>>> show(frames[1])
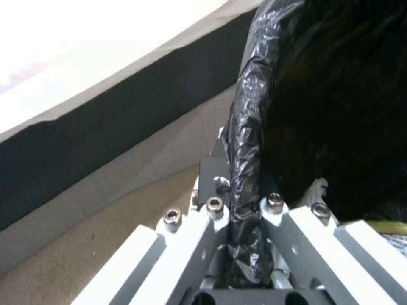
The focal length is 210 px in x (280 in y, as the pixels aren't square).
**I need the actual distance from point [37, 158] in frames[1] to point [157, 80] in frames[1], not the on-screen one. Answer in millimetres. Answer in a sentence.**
It's about 234 millimetres.

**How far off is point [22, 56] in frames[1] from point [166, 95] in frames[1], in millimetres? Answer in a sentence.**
It's about 236 millimetres.

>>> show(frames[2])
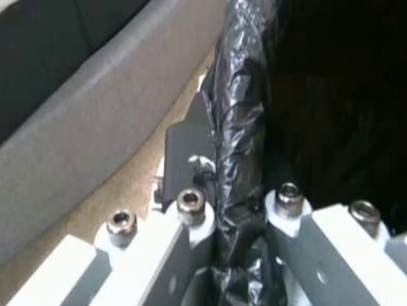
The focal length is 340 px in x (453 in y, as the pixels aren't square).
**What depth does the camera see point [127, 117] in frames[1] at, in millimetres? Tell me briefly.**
Somewhere near 419 millimetres.

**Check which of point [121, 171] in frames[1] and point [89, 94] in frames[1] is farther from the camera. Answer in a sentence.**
Point [121, 171] in frames[1] is further.

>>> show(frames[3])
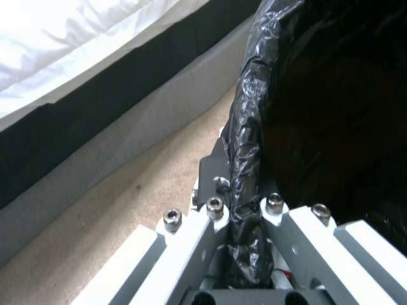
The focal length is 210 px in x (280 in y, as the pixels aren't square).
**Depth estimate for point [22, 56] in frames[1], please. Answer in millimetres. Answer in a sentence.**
It's about 268 millimetres away.

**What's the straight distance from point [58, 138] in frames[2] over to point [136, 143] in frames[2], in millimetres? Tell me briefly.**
Just about 152 millimetres.

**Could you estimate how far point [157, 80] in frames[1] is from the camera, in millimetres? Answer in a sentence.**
It's about 416 millimetres away.

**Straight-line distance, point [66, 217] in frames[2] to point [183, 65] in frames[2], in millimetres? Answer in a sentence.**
I get 315 millimetres.

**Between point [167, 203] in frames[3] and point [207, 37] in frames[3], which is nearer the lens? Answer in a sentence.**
Point [167, 203] in frames[3] is nearer.

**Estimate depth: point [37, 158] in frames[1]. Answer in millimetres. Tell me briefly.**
Roughly 360 millimetres.

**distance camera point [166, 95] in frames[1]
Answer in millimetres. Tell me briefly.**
Depth: 444 millimetres.

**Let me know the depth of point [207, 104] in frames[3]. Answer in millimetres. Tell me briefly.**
Estimated at 890 millimetres.

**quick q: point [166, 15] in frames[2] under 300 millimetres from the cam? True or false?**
false

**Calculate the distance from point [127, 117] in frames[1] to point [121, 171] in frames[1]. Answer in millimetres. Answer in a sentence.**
The distance is about 191 millimetres.

